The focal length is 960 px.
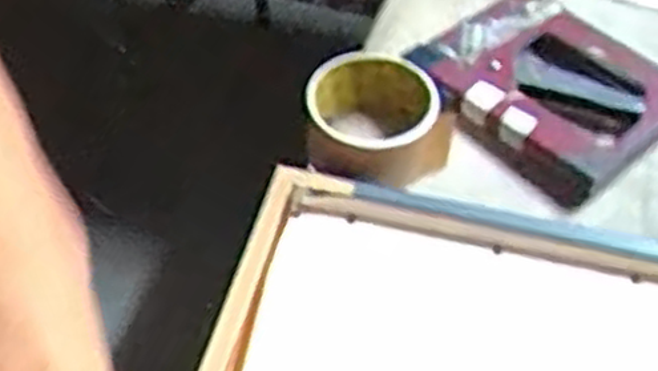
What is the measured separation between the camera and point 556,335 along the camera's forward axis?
614mm

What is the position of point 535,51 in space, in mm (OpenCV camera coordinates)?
(142, -93, 679)

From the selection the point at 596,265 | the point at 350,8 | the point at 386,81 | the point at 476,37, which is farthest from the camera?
the point at 350,8

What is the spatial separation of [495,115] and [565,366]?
172mm

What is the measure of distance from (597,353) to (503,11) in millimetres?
253

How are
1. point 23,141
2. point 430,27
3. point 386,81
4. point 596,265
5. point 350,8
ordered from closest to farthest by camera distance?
point 23,141 < point 596,265 < point 386,81 < point 430,27 < point 350,8

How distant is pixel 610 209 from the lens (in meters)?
0.62

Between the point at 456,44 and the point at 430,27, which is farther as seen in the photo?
the point at 430,27

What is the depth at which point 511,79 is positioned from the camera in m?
0.66

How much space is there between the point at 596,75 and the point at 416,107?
0.406 ft

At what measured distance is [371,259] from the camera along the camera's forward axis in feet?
2.04

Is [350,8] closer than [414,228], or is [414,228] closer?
[414,228]

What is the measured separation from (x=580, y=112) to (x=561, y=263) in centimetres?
12.0

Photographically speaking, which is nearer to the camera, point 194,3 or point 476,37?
point 476,37

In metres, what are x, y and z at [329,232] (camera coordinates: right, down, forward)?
(0.000, 0.030, 0.612)

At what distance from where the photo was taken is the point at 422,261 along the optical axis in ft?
2.00

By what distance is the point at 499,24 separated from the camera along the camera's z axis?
70.6cm

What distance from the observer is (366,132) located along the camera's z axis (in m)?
0.61

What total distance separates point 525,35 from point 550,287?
0.20 m

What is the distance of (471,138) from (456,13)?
14.1 centimetres

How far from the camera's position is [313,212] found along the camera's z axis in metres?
0.60

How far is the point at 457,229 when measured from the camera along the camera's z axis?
59.0 centimetres

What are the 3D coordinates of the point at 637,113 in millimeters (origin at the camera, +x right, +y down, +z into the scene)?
(200, -46, 639)
